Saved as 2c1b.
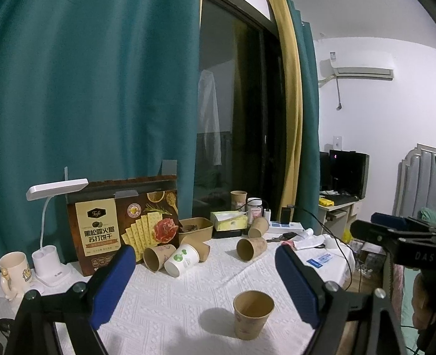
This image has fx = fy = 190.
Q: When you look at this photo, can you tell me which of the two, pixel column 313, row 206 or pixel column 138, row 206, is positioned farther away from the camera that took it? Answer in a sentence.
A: Between pixel column 313, row 206 and pixel column 138, row 206, the object deeper in the scene is pixel column 313, row 206.
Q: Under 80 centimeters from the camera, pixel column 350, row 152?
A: No
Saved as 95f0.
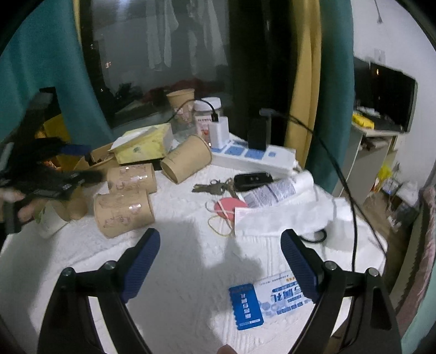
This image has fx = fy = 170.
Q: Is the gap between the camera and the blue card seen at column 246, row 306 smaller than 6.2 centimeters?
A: No
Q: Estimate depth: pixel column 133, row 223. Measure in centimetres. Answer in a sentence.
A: From where the picture was taken, pixel column 133, row 223 is about 22.0 centimeters away.
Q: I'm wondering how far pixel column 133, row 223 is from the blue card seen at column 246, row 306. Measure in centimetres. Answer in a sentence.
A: The actual distance between the blue card seen at column 246, row 306 and pixel column 133, row 223 is close to 18.8 centimeters.
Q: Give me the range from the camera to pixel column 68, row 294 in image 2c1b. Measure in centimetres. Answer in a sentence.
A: Relative to the camera, pixel column 68, row 294 in image 2c1b sits at a depth of 5.5 centimeters.
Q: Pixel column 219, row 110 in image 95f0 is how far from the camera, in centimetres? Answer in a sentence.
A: The depth of pixel column 219, row 110 in image 95f0 is 39.0 centimeters.
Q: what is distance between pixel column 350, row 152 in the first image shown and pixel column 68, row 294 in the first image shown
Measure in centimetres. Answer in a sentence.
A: The 3D distance between pixel column 350, row 152 in the first image shown and pixel column 68, row 294 in the first image shown comes to 217.8 centimeters.
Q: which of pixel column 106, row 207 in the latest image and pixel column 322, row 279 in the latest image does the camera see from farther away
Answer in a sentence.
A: Comparing pixel column 322, row 279 in the latest image and pixel column 106, row 207 in the latest image, the more distant object is pixel column 106, row 207 in the latest image.
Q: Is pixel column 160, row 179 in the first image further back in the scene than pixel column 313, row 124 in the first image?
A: No
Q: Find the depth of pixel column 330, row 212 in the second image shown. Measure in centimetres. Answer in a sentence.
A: The camera's distance to pixel column 330, row 212 in the second image shown comes out to 19.8 centimeters.
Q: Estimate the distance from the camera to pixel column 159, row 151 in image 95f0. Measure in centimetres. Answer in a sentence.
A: From where the picture was taken, pixel column 159, row 151 in image 95f0 is about 33.7 centimeters away.
